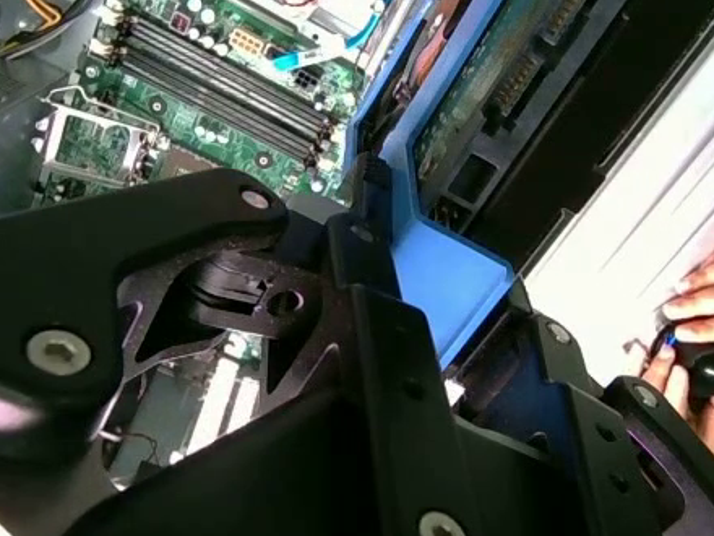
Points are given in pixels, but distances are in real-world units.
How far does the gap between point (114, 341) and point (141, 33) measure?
1.195 ft

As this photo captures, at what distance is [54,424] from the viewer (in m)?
0.07

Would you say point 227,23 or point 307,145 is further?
point 307,145

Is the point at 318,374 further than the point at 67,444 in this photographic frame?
Yes

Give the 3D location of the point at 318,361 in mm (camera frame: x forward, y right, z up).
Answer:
(98, -6, -14)

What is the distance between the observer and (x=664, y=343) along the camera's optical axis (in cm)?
47.4

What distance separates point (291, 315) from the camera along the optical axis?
0.378ft

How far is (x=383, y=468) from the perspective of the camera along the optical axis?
0.229ft

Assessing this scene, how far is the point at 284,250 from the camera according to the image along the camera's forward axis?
0.370ft

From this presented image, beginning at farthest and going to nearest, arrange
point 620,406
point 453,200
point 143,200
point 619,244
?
point 619,244 > point 453,200 > point 620,406 > point 143,200

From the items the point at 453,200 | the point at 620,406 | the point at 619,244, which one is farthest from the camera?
the point at 619,244

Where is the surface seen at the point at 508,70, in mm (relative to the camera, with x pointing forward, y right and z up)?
(130, 31, 40)

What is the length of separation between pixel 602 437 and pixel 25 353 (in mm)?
79

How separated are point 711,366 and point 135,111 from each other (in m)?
0.44

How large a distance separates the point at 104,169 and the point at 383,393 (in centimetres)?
40.7

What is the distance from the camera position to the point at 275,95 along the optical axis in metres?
0.40

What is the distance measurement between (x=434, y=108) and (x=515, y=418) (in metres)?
0.08

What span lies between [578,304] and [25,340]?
1.554ft

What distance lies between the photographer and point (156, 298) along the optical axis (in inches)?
3.75

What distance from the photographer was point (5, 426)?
6.5cm

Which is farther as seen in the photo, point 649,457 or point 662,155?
point 662,155

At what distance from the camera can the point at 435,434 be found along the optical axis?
0.255 feet

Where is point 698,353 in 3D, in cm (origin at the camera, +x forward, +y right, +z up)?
(45.5, 24.8, -6.2)
